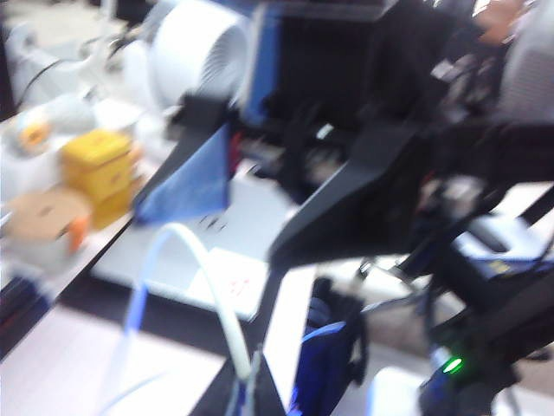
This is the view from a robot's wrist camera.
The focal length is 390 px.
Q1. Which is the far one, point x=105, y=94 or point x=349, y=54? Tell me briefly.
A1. Point x=105, y=94 is the farther one.

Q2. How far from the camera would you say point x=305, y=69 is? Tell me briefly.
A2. It's roughly 18.9 centimeters from the lens.

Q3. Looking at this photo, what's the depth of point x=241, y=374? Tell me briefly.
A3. It's about 8.8 centimeters away.

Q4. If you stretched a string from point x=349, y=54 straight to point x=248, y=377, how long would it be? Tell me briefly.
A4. Roughly 14.6 centimeters in a straight line.

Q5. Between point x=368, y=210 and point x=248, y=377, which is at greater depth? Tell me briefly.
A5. Point x=368, y=210.

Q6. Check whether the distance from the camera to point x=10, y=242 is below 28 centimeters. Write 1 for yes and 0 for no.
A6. 0

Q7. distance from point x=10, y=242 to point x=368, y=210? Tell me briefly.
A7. I get 48.1 centimeters.

